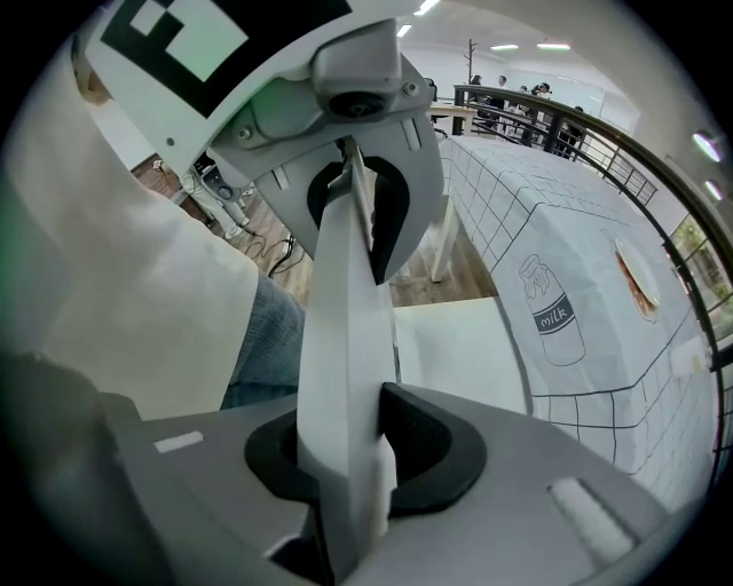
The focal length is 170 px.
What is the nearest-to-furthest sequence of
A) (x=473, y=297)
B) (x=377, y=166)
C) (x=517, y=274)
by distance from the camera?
(x=377, y=166) → (x=517, y=274) → (x=473, y=297)

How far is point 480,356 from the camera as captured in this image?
0.392m

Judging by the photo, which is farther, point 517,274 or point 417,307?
point 417,307

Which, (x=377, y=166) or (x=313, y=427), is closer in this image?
(x=313, y=427)

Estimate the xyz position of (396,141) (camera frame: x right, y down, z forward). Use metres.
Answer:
(0.014, -0.073, 0.063)

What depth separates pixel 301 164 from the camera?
0.070 m

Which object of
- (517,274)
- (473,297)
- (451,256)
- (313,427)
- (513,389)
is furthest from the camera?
(451,256)

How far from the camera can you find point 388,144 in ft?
0.212

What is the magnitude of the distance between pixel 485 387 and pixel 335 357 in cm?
47.1

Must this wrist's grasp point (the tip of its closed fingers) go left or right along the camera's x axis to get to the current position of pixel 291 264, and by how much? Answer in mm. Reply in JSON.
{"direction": "left", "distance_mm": 578}

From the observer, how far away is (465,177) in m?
0.387

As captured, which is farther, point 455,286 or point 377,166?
point 455,286

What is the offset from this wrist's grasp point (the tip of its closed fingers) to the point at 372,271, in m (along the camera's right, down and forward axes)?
(0.012, -0.072, 0.020)

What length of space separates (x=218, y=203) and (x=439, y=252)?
84.81 inches

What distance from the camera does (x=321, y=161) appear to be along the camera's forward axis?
70 mm

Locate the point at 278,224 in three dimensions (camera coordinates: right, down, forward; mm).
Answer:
(-898, -748, 1586)

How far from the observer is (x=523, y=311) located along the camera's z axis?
0.272m

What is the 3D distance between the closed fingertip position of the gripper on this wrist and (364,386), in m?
0.039

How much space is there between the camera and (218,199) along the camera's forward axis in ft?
4.428

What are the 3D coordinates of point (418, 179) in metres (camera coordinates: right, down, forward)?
(0.027, -0.061, 0.076)

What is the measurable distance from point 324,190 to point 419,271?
104.2 centimetres

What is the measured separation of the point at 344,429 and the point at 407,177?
11.1cm

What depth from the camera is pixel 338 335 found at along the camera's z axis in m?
0.065

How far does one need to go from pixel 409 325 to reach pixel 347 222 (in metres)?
0.408

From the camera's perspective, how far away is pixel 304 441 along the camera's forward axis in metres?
0.048

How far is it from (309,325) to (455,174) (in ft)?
2.020

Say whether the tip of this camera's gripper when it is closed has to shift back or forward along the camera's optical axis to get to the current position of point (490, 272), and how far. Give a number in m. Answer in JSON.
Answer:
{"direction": "forward", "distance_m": 0.268}
